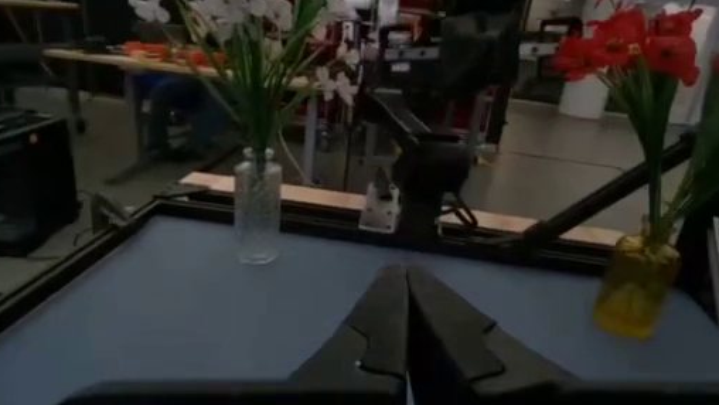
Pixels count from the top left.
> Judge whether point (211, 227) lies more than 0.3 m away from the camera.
yes
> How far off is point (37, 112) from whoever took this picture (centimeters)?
about 231.6 cm
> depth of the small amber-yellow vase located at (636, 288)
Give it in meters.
about 0.469 m
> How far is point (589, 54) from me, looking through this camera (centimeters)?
about 35.4 cm
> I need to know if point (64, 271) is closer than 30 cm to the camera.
no
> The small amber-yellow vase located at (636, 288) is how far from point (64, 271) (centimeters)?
about 59.5 cm
